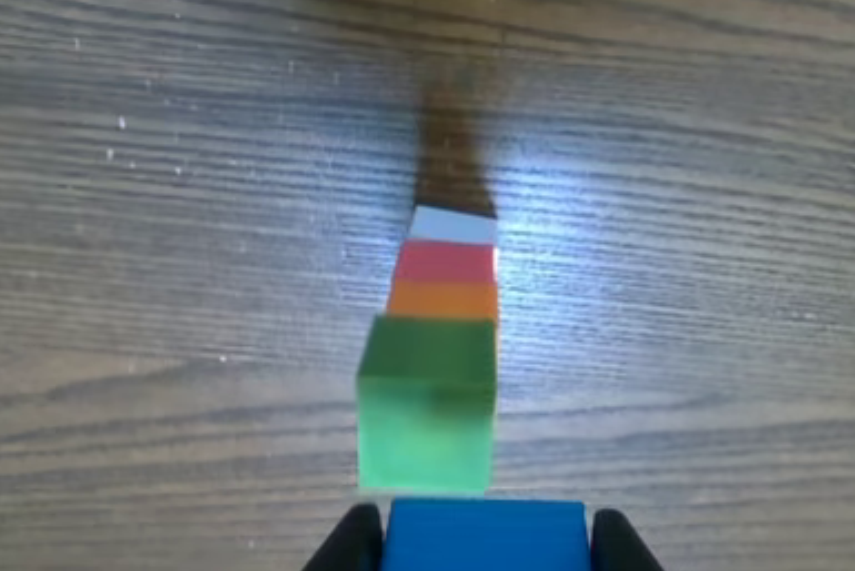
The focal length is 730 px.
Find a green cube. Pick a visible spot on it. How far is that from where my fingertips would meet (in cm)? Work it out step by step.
Where the fingertips would meet: pixel (483, 549), depth ≈ 9.9 cm
Green cube: pixel (427, 376), depth ≈ 13.5 cm
Forward = object depth - fingertip depth = 13.5 - 9.9 = 3.6 cm
Right of the fingertips ≈ -1.0 cm
Down from the fingertips ≈ -2.1 cm
Straight-line distance = √(forward² + right² + down²) = √(3.6² + (-1.0)² + (-2.1)²) = 4.3 cm
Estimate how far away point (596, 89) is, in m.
0.207
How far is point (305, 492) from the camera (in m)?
0.271
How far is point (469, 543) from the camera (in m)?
0.085
